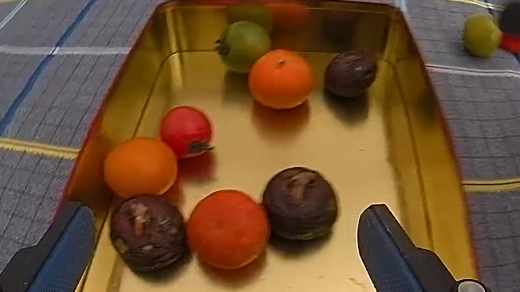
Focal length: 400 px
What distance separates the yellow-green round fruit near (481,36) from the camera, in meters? Roughly 0.268 meters.
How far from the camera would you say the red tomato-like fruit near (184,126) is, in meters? 0.221 meters or so.
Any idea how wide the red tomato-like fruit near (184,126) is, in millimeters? Probably around 29 millimeters.
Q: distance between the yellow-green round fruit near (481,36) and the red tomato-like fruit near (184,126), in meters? They're about 0.241 meters apart.
